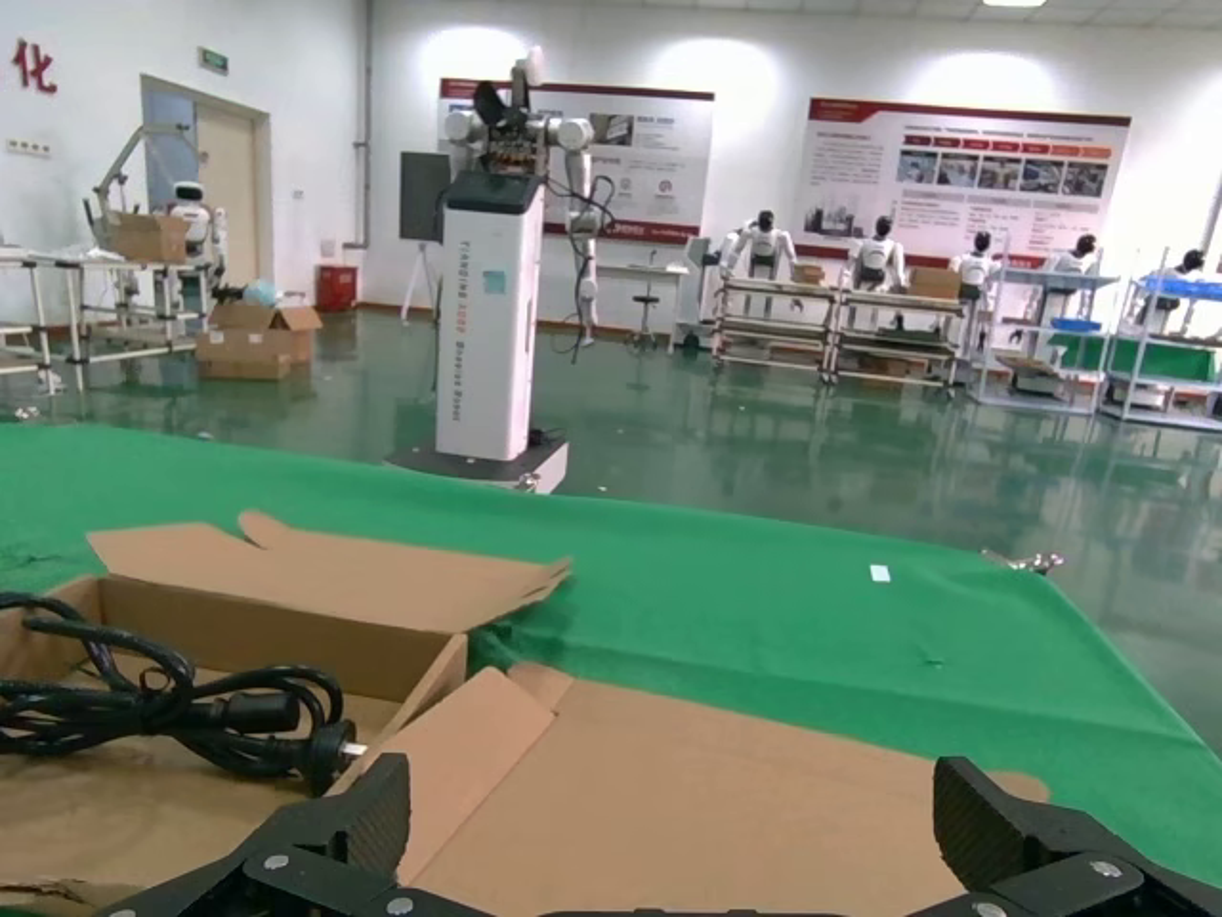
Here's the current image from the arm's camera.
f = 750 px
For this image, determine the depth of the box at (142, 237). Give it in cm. 455.8 cm
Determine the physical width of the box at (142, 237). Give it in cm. 28.7 cm
